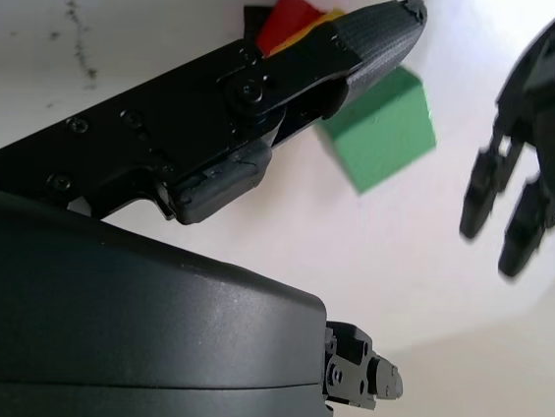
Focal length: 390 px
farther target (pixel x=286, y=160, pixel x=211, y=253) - Pixel x=211, y=253.
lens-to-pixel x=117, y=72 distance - 266 mm.
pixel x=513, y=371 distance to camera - 749 mm.
